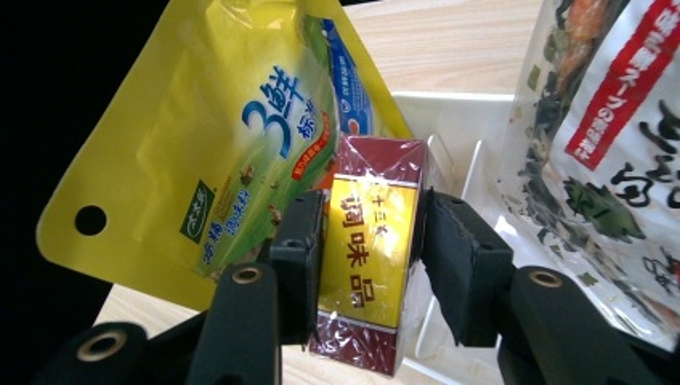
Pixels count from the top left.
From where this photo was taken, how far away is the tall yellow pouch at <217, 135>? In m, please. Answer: ~0.105 metres.
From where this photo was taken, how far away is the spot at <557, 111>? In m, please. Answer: ~0.129 metres.
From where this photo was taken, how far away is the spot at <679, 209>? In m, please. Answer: ~0.104 metres.
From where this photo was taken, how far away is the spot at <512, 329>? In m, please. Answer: ~0.065 metres.
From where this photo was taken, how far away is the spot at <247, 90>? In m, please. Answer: ~0.116 metres.
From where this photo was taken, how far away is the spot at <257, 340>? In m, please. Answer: ~0.052 metres.
